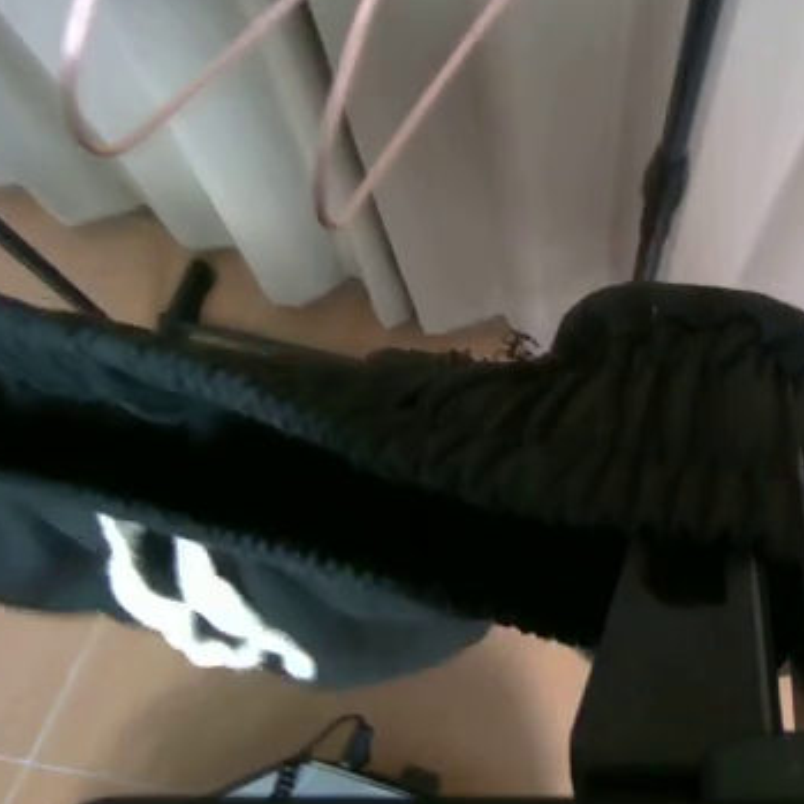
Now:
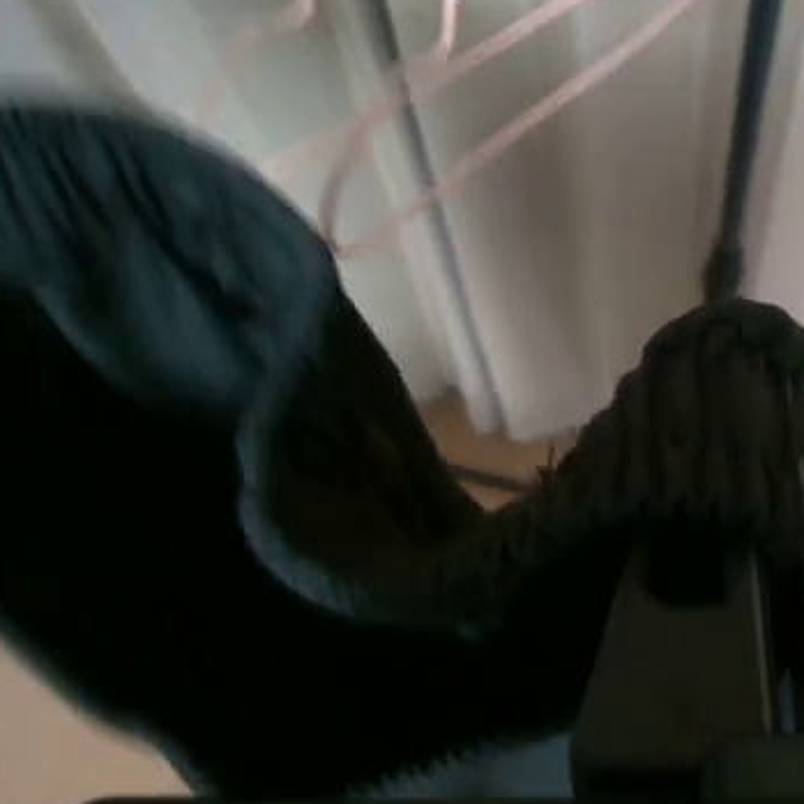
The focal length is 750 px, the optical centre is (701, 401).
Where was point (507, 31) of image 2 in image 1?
out of view
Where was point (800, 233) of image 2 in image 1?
[736, 132]
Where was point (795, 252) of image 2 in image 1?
[730, 151]
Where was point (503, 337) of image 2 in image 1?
[412, 231]
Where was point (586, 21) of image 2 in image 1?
out of view
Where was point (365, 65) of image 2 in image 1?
out of view
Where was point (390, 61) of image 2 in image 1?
out of view
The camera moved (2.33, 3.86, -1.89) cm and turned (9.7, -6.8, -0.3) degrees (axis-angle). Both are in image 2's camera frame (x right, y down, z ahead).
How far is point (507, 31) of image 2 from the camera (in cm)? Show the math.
Same point in image 1: out of view, so can't triangulate
Depth by eye ≈ 72.2 cm
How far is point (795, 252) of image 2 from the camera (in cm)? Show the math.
Same point in image 1: (730, 151)
Lens distortion: small
Corrected for the turn = (730, 151) rotated by (-9.7, 6.8, 0.3) degrees = (818, 284)
Shift in y = 284 − 252 = 32 px
Pixels from centre = 284 − 401 = -117 px
Depth = (focal length × move down − pixels from centre × move ahead) ÷ shift = (750 × 3.86 − (-117) × (-1.89)) ÷ 32 = (2895 − 221.13) ÷ 32 = 2673.87 ÷ 32 = 83.6 cm
